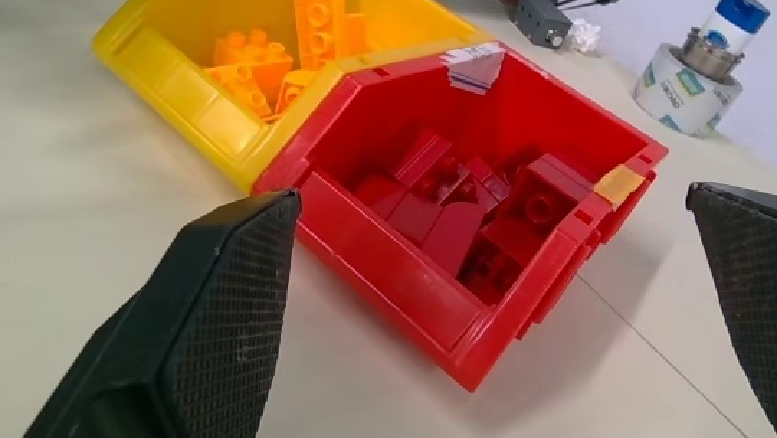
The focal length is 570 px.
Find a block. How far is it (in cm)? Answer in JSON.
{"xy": [318, 7], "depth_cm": 33.3}
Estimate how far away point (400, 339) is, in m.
0.234
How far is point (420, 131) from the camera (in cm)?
28.3
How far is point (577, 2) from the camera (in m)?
0.727
